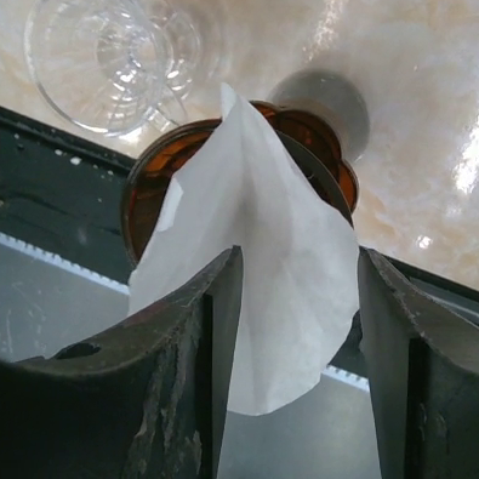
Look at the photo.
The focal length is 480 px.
Question: Someone who gets it right says the dripper @ (154, 182) is on which side of the gripper in the camera view, left or right?
A) left
B) right
Answer: A

Question: Suppose you stand behind the camera facing the same way. Which shoulder, left or right, is the dripper @ (154, 182) farther from?
A) right
B) left
Answer: A

